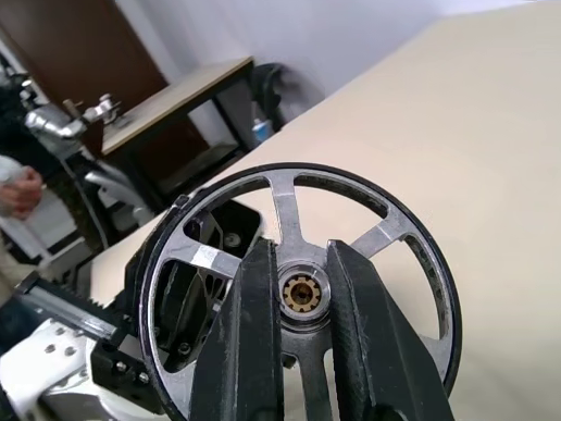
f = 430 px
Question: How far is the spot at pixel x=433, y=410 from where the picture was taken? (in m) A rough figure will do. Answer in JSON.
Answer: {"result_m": 0.06}

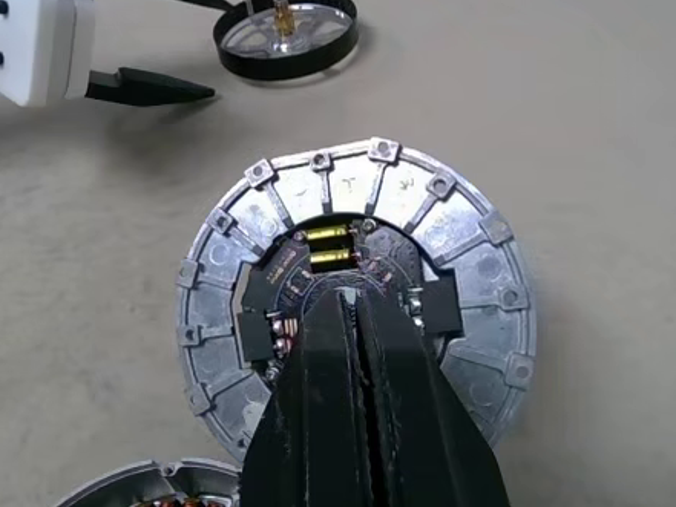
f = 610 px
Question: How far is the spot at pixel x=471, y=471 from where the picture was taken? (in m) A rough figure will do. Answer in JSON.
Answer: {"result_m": 0.07}

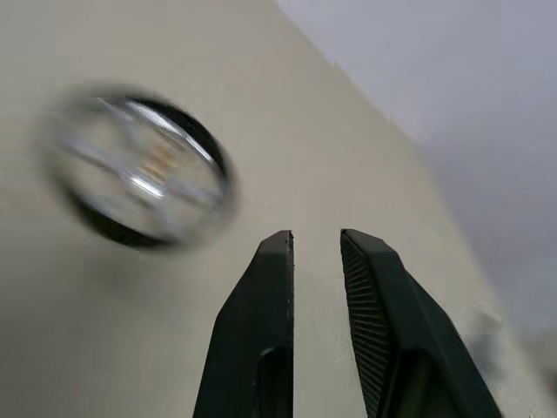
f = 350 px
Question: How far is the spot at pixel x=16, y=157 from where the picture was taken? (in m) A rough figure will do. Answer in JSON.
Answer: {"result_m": 0.14}

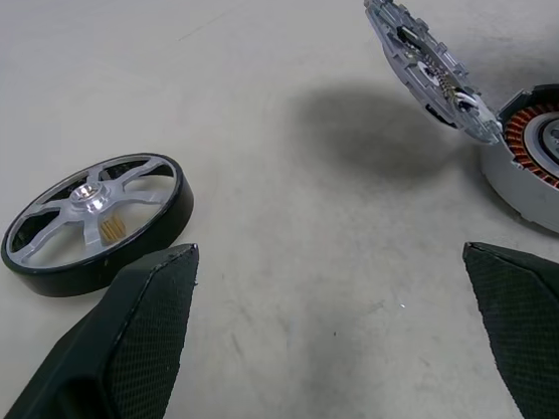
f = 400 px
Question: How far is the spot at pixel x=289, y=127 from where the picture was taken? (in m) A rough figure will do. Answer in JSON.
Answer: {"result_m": 0.25}

